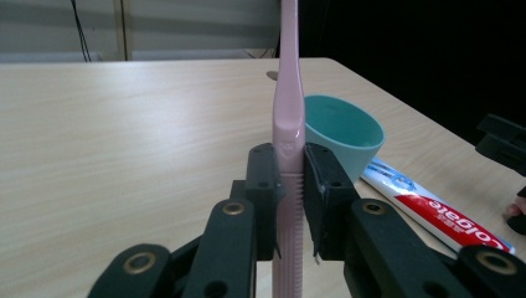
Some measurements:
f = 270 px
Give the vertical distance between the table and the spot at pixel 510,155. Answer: Approx. 95 millimeters.
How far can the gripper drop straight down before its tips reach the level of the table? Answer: Approx. 139 millimeters.
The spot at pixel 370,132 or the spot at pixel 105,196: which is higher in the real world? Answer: The spot at pixel 370,132.
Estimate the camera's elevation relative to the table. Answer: Approx. 212 millimeters.
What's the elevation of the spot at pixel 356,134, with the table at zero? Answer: Approx. 77 millimeters.
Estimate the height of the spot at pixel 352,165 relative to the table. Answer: Approx. 83 millimeters.
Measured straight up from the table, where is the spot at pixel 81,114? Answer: Approx. 0 millimeters.
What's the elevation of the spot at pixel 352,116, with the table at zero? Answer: Approx. 91 millimeters.
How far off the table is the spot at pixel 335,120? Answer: Approx. 80 millimeters.
